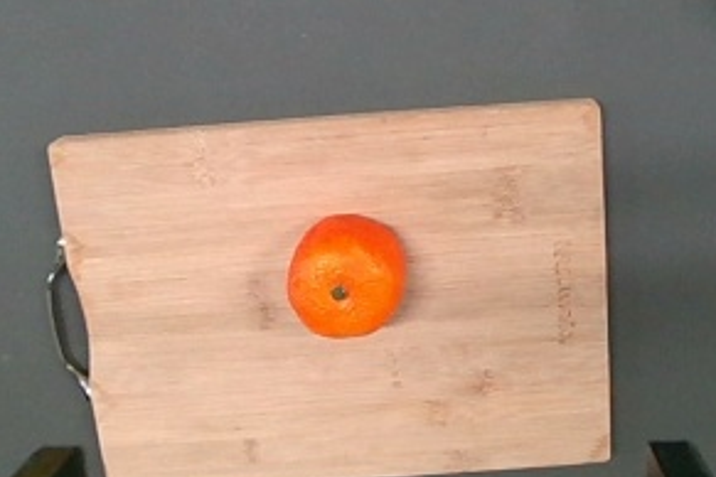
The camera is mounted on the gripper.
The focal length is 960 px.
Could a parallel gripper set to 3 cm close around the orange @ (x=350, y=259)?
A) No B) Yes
A) No
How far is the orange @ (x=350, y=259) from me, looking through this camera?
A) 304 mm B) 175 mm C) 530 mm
C) 530 mm
